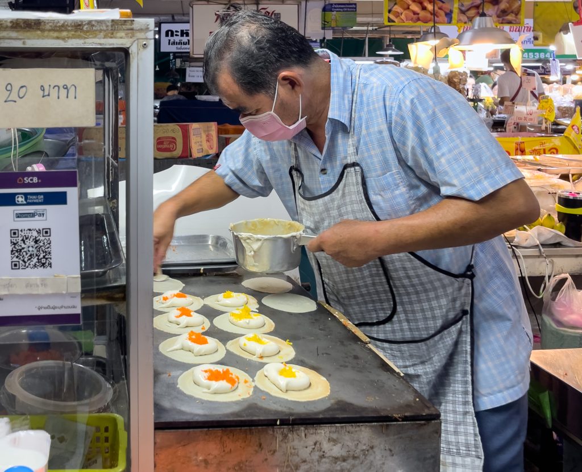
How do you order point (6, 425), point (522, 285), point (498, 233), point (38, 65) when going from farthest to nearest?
point (522, 285), point (498, 233), point (6, 425), point (38, 65)

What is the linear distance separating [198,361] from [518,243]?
2.17 metres

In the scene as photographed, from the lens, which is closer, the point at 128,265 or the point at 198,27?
the point at 128,265

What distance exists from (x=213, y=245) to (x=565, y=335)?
1.80 metres

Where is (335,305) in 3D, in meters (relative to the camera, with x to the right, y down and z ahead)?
(0.16, 0.25, 2.21)

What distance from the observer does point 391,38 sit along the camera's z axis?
13.7 meters

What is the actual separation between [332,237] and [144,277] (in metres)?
0.80

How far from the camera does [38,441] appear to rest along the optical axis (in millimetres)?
1054

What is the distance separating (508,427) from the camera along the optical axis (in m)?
1.93

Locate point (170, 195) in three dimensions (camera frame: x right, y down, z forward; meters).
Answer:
(-0.63, -0.21, 3.19)

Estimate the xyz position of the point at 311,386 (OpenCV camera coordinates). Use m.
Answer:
(0.05, 0.37, 1.51)

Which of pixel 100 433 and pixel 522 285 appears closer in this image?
pixel 100 433

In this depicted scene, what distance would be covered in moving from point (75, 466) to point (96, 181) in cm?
56

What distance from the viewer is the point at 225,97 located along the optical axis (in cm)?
176

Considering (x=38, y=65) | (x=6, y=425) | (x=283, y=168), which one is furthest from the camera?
(x=283, y=168)

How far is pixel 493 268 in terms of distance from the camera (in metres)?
1.91

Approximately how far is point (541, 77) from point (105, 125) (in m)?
18.1

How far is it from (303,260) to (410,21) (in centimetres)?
500

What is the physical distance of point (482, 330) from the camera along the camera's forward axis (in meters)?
1.92

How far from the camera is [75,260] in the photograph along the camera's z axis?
1013mm

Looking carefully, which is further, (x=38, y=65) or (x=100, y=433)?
(x=100, y=433)

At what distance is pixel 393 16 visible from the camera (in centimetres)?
730

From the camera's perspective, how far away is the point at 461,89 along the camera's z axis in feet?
24.0
